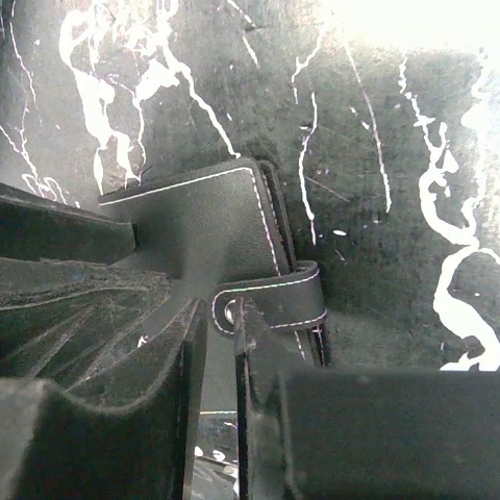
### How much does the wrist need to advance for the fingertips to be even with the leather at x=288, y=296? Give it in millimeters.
approximately 11 mm

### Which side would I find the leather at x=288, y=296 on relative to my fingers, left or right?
right

